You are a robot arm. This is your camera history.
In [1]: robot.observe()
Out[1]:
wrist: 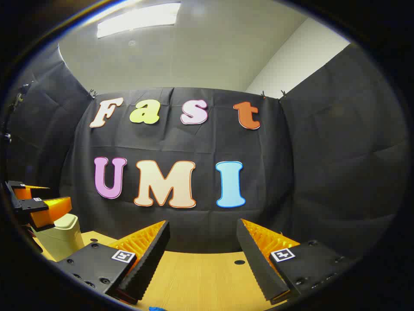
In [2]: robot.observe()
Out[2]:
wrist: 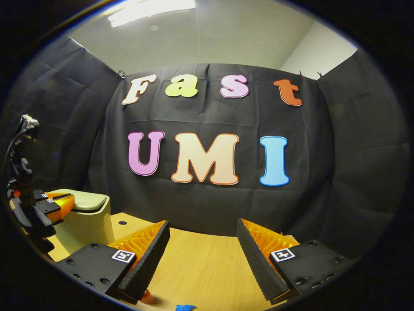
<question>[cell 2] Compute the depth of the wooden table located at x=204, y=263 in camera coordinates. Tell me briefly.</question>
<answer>39.7 cm or so.</answer>
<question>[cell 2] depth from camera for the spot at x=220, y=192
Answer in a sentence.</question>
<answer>It's roughly 70.5 cm from the lens.</answer>
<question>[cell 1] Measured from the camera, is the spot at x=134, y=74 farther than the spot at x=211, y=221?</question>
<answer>Yes.</answer>
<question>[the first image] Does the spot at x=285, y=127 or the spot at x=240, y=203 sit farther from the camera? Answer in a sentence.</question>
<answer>The spot at x=285, y=127 is further away.</answer>
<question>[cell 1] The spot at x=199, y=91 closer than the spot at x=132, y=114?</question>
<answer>No.</answer>
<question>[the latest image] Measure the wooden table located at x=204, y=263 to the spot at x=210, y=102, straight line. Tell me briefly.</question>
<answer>roughly 97.3 cm</answer>
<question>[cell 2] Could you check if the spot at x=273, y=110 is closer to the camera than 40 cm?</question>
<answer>No.</answer>
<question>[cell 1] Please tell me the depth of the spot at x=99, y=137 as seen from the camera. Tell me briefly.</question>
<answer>Maybe 81.7 cm.</answer>
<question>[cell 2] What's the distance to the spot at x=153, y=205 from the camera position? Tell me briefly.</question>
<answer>Maybe 75.9 cm.</answer>
